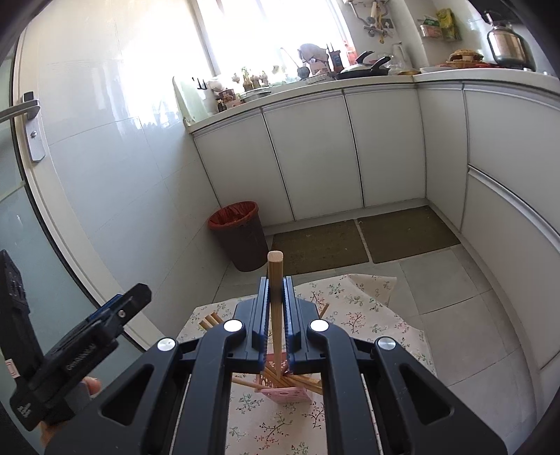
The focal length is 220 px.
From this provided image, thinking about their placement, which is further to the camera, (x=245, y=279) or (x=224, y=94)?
(x=224, y=94)

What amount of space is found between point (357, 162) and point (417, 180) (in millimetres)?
380

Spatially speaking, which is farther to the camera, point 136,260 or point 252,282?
point 252,282

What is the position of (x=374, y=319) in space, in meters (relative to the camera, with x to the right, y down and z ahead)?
(0.218, 0.195, 0.415)

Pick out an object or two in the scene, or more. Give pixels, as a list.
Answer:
- wooden chopstick (275, 280)
- glass door (21, 217)

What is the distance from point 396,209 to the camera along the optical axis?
45.00 inches

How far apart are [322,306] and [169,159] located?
2.771 feet

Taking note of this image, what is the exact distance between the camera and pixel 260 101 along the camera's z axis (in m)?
0.89

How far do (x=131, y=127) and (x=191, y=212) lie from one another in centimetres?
48.7

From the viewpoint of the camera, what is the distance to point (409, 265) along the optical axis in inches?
31.89

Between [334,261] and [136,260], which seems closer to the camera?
[136,260]

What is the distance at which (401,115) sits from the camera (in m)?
0.83

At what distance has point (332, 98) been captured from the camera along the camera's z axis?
85.3 cm

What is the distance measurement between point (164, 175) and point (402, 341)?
0.97 m

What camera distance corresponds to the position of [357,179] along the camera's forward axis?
106.1 centimetres

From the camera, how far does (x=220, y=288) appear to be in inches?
41.85

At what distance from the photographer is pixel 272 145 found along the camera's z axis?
1.02m

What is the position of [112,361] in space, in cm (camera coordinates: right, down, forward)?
(-38.5, 30.5, 32.4)
